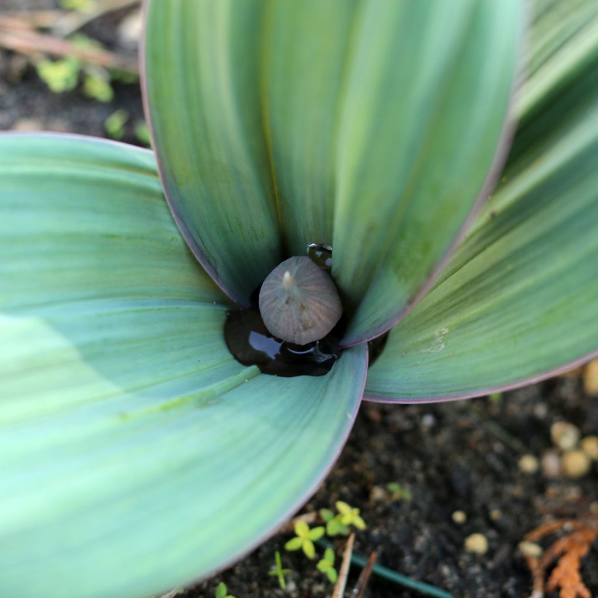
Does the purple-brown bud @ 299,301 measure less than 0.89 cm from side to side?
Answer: no
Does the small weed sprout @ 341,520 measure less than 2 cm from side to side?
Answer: yes
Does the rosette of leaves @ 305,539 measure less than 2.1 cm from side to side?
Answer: yes
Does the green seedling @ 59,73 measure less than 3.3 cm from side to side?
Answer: yes
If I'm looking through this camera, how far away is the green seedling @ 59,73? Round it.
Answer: ~38 cm
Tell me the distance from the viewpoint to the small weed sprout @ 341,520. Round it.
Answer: ~28 cm
